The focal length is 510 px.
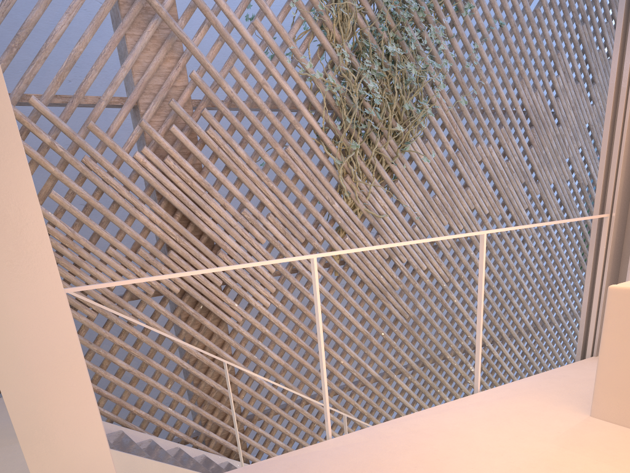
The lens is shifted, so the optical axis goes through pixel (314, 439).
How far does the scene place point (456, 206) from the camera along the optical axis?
330cm

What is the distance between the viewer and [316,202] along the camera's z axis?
2.75m

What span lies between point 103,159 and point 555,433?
2.02 metres

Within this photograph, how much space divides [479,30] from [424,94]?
549 millimetres

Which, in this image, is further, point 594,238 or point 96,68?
point 96,68

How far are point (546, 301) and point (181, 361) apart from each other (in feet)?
10.7

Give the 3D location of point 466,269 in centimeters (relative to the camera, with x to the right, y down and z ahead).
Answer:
(106, -119, 353)

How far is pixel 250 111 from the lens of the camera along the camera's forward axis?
2.36 m

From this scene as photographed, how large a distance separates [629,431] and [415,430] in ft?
1.75

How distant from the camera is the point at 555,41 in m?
3.39

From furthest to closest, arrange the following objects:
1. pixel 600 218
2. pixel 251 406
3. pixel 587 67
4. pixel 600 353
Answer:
1. pixel 587 67
2. pixel 251 406
3. pixel 600 218
4. pixel 600 353

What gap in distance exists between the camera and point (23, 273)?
2.86ft

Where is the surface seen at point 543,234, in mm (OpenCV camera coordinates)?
(1756, -1581, 3890)

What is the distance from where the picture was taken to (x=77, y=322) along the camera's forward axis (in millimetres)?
3621

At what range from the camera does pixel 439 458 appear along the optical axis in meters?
1.25

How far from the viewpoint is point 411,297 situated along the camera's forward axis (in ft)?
10.8

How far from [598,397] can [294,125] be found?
2.03 m

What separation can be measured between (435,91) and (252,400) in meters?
1.96

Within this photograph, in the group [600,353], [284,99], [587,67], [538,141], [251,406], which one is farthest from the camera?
[587,67]

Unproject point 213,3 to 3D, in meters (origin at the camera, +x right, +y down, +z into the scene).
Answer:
(-0.69, -2.94, 3.41)

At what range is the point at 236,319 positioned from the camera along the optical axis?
2620mm

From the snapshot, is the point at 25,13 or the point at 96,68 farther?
the point at 25,13

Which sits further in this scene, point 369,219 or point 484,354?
point 484,354
